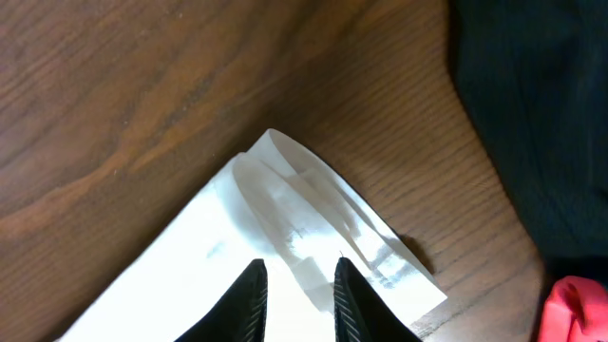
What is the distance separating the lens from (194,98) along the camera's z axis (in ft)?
0.586

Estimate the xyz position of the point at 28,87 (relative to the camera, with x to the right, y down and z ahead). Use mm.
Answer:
(-173, -52, 194)

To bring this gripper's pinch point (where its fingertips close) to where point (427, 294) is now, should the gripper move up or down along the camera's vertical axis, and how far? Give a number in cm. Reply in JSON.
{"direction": "down", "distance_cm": 3.2}

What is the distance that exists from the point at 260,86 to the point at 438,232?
125 millimetres

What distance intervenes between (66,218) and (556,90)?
28.6 cm

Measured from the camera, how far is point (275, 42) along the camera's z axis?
169mm

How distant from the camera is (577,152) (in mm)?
144

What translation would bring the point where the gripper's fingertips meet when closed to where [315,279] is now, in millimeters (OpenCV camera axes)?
(8, 24, 71)

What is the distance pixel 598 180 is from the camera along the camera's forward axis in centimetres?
14.3

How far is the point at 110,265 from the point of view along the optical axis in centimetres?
19.5

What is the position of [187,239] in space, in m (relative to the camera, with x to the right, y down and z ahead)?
(-0.065, 0.040, 0.176)

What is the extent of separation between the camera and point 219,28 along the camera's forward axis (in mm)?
173

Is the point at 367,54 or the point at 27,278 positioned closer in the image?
the point at 367,54

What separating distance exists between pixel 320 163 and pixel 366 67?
0.185 ft

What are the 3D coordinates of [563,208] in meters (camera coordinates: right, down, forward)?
(0.127, 0.019, 0.148)

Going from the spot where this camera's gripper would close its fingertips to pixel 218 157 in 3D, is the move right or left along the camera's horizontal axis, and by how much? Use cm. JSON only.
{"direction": "left", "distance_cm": 4.8}

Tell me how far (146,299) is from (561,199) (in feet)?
0.755

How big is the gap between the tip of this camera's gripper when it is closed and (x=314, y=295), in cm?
8.0

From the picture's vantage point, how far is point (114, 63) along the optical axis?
184 millimetres

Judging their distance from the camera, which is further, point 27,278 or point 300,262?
point 27,278

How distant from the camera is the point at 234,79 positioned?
174mm

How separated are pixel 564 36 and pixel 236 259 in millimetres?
198

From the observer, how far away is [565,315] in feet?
0.485

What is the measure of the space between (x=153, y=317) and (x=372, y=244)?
0.451 feet

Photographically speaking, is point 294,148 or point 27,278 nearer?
point 294,148
